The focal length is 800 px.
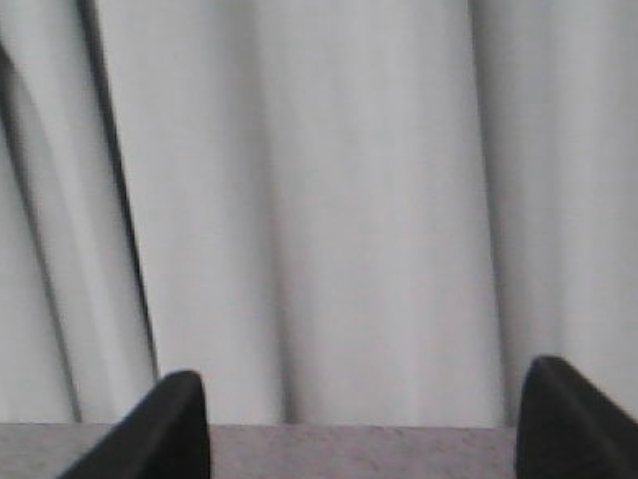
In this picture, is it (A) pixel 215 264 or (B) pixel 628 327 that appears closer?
(B) pixel 628 327

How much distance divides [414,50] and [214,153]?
0.525 feet

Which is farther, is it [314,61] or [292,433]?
[292,433]

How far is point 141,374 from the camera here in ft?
2.13

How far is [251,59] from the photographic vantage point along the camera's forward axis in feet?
1.88

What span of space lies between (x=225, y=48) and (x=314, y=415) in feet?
0.97

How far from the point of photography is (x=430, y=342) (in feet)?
1.91

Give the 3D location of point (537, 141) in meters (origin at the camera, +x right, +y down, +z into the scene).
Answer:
(0.149, -0.067, 0.540)

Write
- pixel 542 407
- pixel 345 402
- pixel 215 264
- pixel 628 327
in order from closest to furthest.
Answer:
pixel 542 407 → pixel 628 327 → pixel 215 264 → pixel 345 402

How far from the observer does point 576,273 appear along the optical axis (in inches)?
21.57

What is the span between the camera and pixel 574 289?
0.55m

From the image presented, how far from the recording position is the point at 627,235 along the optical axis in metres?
0.53

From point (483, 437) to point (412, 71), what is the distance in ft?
0.89

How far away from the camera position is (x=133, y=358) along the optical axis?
25.32 inches

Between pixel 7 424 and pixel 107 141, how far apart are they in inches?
10.32

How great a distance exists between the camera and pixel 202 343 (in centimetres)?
62.2

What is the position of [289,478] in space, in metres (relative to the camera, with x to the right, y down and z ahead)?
(-0.020, 0.166, 0.571)

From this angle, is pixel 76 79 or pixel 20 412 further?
pixel 20 412

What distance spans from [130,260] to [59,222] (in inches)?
2.42

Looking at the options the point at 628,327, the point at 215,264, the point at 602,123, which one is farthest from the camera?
the point at 215,264

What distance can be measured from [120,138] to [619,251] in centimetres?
35.4

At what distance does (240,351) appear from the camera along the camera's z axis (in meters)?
0.62

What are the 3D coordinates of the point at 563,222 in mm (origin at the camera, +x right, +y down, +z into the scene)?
(168, -12, 543)
